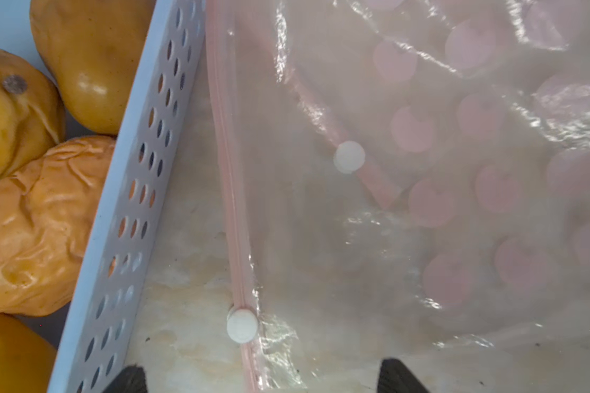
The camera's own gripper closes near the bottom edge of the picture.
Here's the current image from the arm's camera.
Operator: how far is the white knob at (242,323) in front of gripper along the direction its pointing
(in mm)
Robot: Around 74 mm to go.
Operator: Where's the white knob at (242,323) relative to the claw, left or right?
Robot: From what I can see, left.
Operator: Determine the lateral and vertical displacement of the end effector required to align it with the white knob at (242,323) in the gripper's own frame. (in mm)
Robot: The gripper should go 12 mm to the left and 59 mm down.
